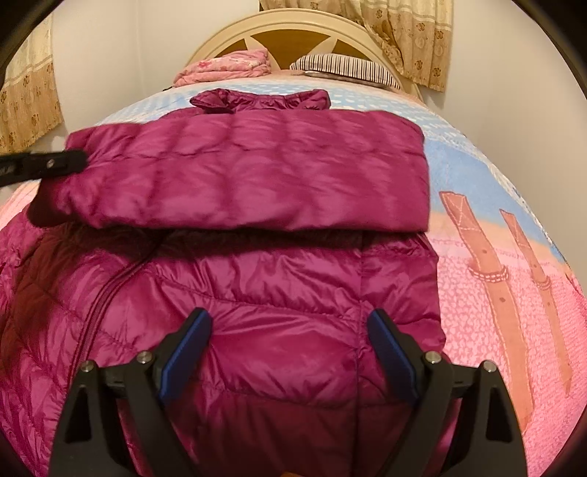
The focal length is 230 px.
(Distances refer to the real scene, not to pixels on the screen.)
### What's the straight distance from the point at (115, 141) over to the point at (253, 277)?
16.2cm

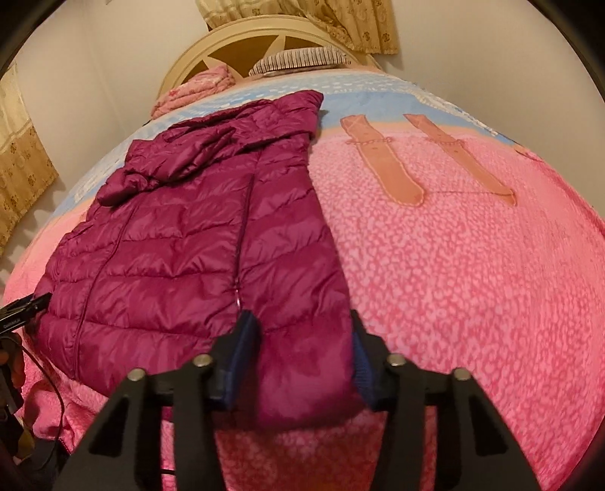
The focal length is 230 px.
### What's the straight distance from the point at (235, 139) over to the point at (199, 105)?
84.8cm

